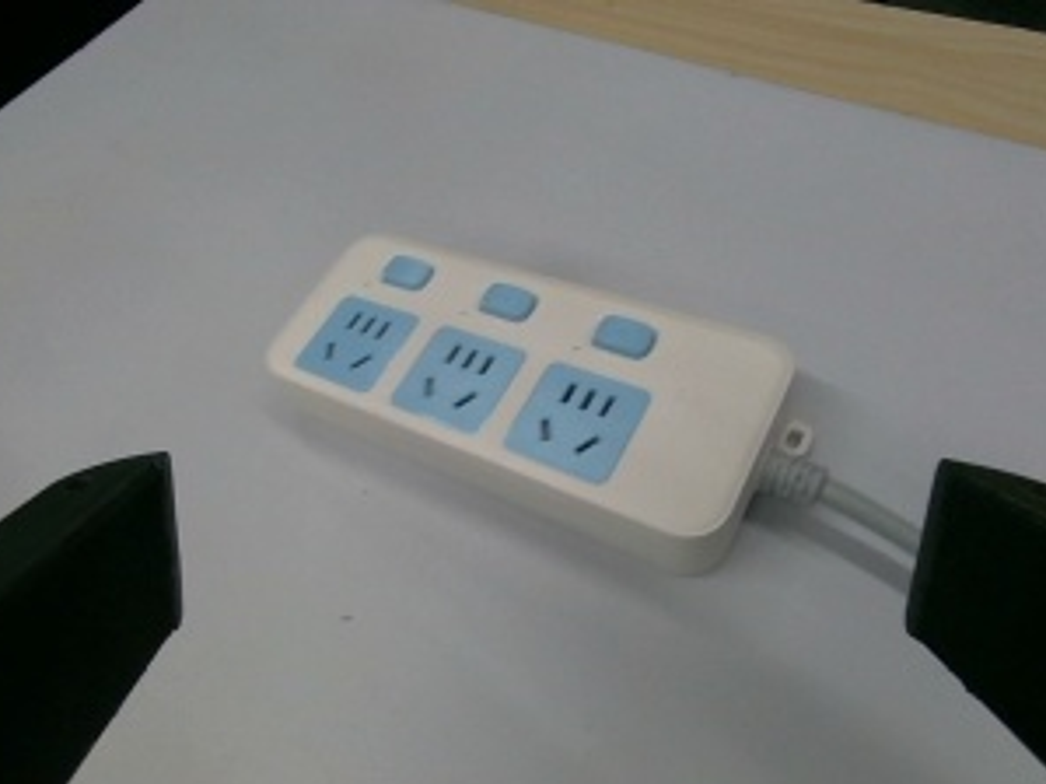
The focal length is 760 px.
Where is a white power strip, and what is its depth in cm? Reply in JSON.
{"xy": [592, 400], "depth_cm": 22.5}
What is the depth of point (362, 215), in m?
0.34
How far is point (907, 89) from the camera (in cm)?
33.0
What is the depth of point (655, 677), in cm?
20.6
